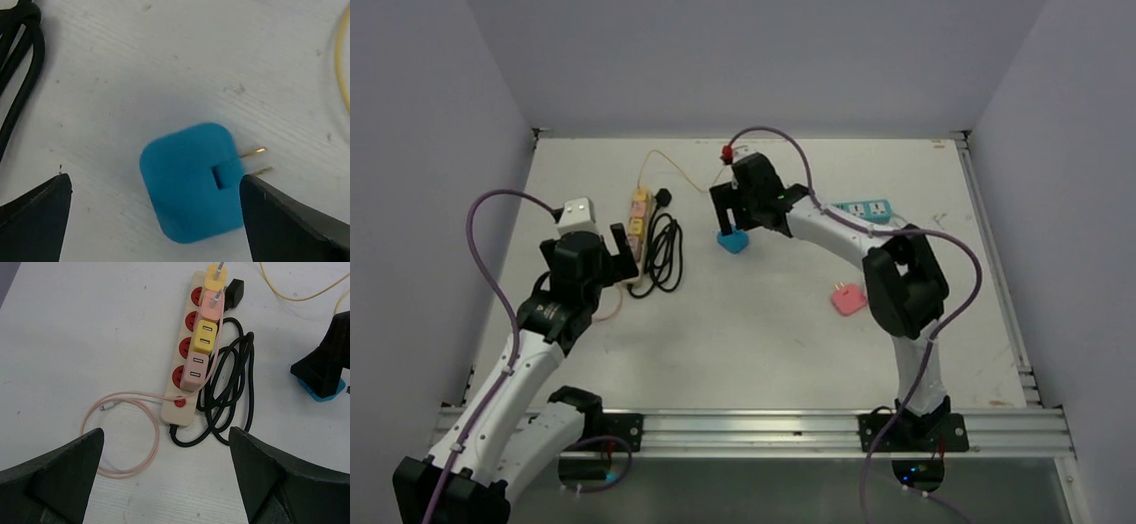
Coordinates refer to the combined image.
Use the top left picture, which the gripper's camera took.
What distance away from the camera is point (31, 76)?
0.679 ft

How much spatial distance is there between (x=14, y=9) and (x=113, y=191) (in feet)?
0.40

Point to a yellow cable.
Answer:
(349, 101)

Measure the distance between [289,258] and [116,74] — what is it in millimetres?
153

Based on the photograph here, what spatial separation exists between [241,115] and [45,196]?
0.433 feet

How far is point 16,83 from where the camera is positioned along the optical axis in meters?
0.22

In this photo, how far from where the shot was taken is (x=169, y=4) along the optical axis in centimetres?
20.9

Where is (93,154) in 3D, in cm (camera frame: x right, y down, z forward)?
(-5.2, 1.5, 21.7)

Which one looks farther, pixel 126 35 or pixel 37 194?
pixel 126 35

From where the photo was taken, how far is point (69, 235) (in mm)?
222

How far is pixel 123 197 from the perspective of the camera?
0.715 feet

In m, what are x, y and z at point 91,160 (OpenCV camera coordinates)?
(-0.053, 0.019, 0.217)

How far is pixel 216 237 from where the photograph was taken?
0.22 m

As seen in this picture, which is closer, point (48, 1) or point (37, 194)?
point (37, 194)

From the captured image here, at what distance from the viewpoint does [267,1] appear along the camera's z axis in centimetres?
20.6

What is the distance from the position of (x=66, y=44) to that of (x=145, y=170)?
9.3cm

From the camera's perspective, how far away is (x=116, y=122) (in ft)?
0.70

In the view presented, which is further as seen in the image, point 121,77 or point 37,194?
point 121,77
